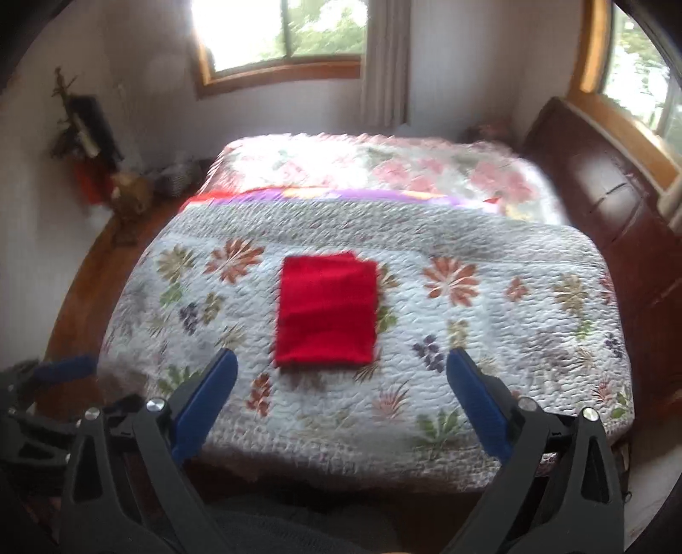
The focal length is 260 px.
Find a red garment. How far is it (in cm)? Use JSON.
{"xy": [327, 295], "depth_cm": 61.6}
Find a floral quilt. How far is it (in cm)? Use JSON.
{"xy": [479, 171], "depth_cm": 118.3}
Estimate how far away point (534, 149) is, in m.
1.22
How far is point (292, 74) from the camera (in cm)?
151.8
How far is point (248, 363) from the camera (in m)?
0.55
